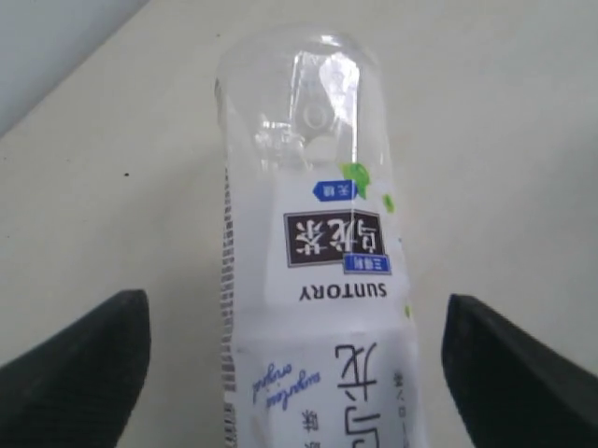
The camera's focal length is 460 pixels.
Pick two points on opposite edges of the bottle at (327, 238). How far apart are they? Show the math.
Real size ≈ 5.6 cm
Edges: (223, 243), (399, 235)
Apparent size = √((399 − 223)² + (243 − 235)²) = 176 px
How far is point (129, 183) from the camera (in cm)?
22.0
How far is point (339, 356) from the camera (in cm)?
12.7
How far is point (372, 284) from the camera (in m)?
0.132
